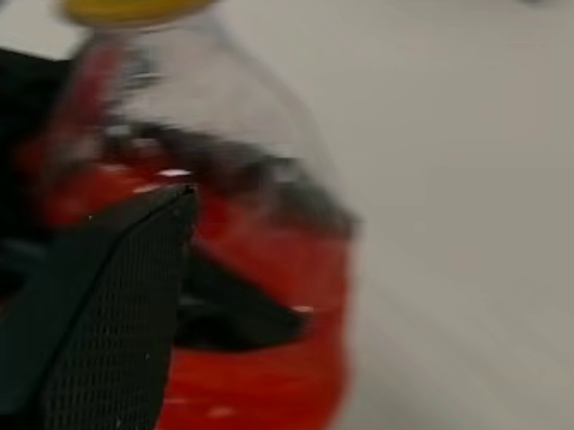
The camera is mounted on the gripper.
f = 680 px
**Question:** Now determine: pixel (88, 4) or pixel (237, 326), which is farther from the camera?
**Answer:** Pixel (237, 326).

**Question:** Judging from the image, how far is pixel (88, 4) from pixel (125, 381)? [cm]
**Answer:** Around 7.0 cm.

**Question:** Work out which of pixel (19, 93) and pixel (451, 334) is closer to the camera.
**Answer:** Pixel (19, 93).

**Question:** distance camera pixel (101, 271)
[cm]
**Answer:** Around 7.4 cm.

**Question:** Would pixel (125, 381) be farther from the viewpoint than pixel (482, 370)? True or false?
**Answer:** False.

